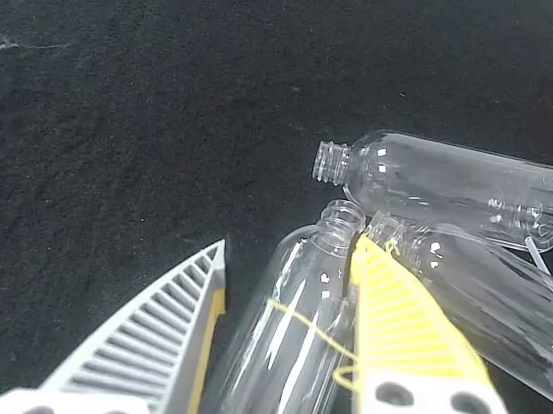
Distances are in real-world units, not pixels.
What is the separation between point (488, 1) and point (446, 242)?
10.54 inches

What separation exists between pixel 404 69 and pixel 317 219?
0.135m

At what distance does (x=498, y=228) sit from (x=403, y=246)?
0.148ft

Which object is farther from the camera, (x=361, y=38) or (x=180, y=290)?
(x=361, y=38)

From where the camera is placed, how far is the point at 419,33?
0.315m

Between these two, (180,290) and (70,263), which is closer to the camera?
(180,290)

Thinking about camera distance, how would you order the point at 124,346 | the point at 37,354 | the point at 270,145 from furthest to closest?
the point at 270,145 → the point at 37,354 → the point at 124,346

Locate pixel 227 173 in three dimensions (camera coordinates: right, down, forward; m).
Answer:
(-0.025, -0.017, 0.223)

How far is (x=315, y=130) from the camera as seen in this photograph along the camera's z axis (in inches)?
9.65

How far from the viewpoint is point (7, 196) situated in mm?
204

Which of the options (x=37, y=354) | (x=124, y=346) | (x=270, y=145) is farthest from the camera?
(x=270, y=145)

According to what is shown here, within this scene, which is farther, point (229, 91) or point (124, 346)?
point (229, 91)

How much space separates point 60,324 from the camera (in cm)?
17.9

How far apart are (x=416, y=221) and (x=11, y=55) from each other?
9.26 inches

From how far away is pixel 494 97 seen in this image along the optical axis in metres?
0.291

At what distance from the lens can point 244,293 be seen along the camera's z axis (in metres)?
0.192

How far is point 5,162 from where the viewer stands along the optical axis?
0.699 ft

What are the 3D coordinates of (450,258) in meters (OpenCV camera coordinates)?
(0.069, 0.020, 0.178)

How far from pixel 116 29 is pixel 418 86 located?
0.625 feet

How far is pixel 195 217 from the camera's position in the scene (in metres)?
0.209

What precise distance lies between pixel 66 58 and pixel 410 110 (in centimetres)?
20.1

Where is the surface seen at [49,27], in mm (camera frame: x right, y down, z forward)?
(-135, -107, 263)

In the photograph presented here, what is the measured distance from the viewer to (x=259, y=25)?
0.289 meters
